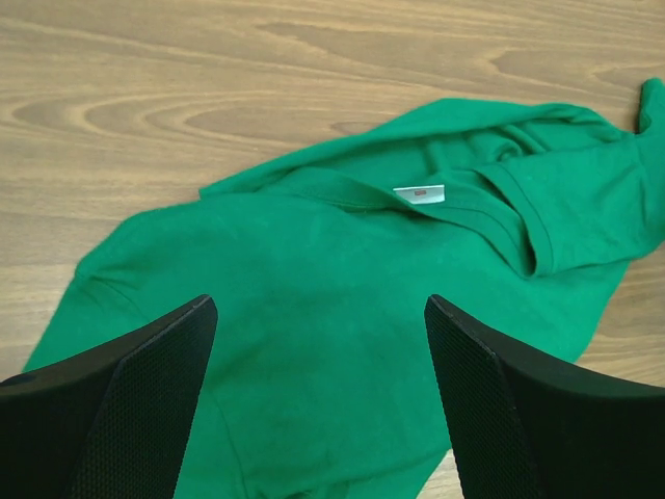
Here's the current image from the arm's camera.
The range from the camera to the green cloth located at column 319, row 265 is 23.6 cm.
In the left-right direction, the small white neck label is displaced from the claw by 6.5 cm to the right.
In the gripper's forward direction, the gap from the tips to the small white neck label measures 11.4 cm.
